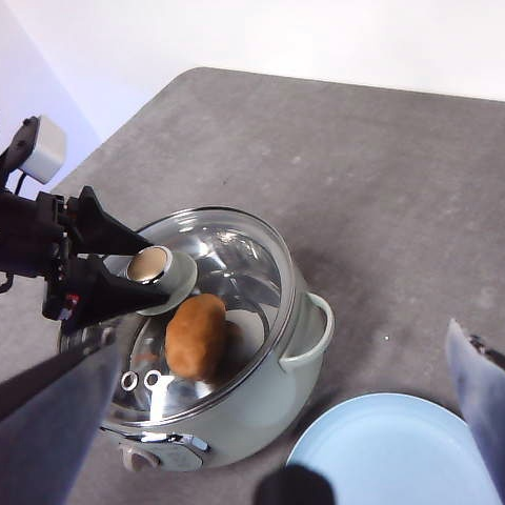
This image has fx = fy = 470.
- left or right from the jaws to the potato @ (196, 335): Left
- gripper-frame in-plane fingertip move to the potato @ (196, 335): Left by 9 cm and down by 17 cm
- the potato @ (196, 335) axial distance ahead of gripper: 29 cm
